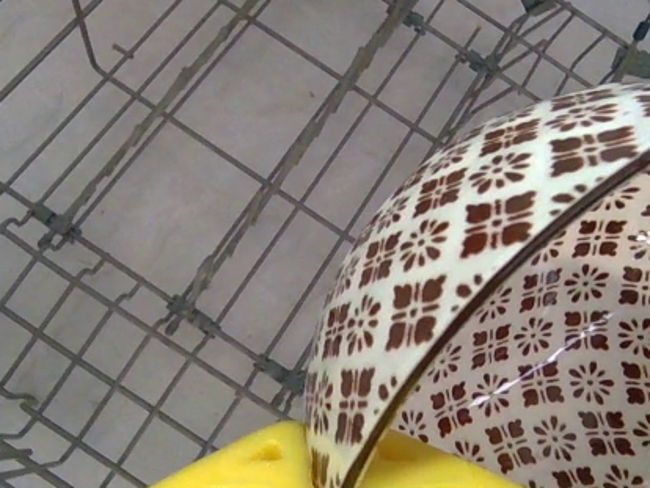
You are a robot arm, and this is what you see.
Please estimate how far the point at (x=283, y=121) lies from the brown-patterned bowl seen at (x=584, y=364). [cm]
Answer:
39.4 cm
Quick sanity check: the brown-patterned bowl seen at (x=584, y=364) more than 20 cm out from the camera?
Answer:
no
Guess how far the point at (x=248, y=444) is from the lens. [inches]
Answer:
3.2 in
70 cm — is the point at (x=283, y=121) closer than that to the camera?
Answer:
yes
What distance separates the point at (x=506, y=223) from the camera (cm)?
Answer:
6.3 cm
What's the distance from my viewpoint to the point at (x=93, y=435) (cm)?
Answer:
41.3 cm
